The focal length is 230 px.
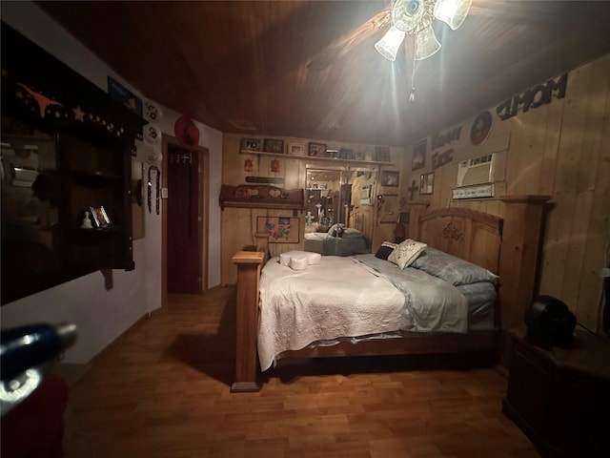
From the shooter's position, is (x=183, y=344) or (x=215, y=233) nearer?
(x=183, y=344)

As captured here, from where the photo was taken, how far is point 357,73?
1.79m

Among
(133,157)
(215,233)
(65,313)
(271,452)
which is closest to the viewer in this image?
(271,452)

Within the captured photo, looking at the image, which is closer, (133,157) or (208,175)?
(133,157)

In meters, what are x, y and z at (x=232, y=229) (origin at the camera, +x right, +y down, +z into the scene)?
(-1.13, 0.01, 3.58)

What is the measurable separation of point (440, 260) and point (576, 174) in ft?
3.52

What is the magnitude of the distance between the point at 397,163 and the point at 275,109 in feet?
7.28

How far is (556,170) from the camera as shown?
1.71 m

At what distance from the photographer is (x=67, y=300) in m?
1.48

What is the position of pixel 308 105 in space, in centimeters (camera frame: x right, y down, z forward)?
(3, -128, 239)

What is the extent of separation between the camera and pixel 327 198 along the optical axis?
11.8 feet

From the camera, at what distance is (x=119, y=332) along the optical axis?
2062 mm

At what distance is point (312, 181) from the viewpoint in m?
3.62

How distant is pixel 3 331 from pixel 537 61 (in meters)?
2.72

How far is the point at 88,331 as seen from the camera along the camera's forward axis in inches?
66.7

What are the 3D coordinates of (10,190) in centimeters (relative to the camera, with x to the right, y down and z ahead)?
(-130, -17, 102)

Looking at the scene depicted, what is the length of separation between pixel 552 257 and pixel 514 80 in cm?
138

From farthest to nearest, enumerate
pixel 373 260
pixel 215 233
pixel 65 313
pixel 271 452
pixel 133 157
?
pixel 215 233 > pixel 373 260 > pixel 133 157 > pixel 65 313 > pixel 271 452

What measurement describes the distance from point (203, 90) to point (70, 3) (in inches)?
37.8

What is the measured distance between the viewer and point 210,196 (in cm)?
328

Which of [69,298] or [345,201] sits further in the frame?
[345,201]

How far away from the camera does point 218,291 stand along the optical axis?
3.38 m

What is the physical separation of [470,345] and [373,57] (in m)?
2.32
